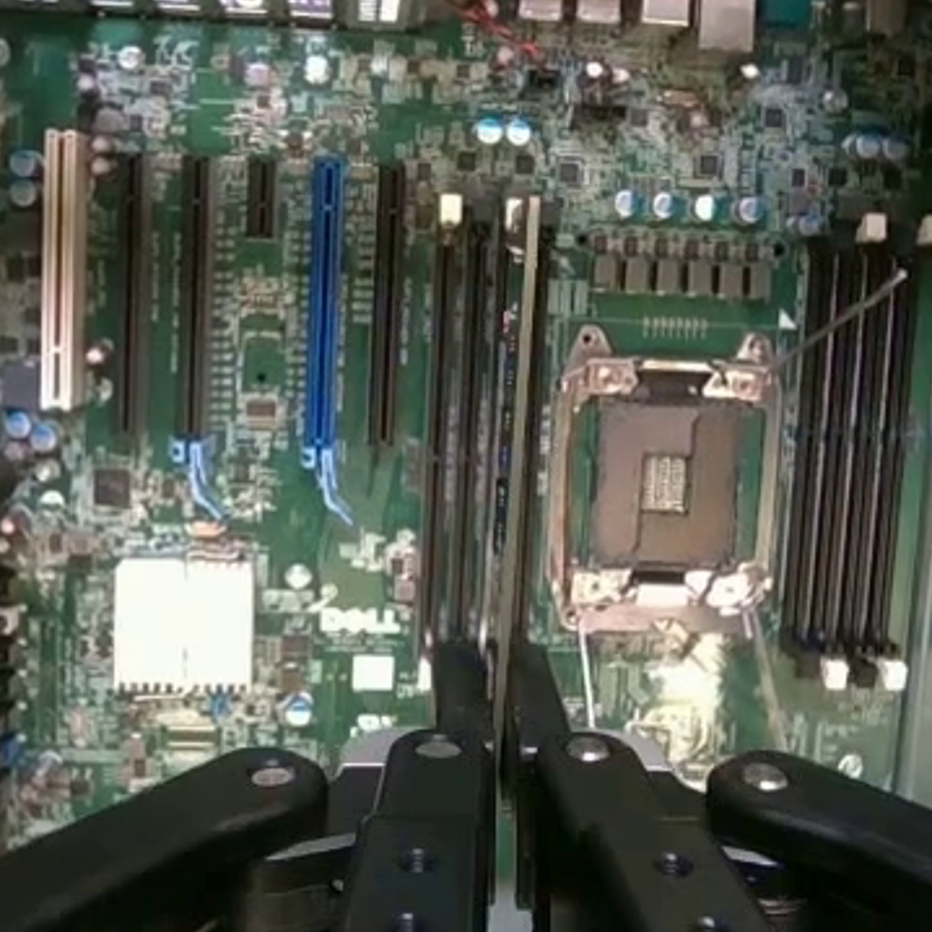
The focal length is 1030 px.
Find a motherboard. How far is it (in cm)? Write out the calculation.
Location: (380, 341)
Edges: (4, 426), (921, 370)
Apparent span = √((921 - 4)² + (426 - 370)²) = 919 px
True span ≈ 30.0 cm
Depth = focal length × true span / apparent span = 1030 × 30.0 / 919 = 33.6 cm
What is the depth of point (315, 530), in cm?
33.8
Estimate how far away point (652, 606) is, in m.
0.342
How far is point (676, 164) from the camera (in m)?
0.334
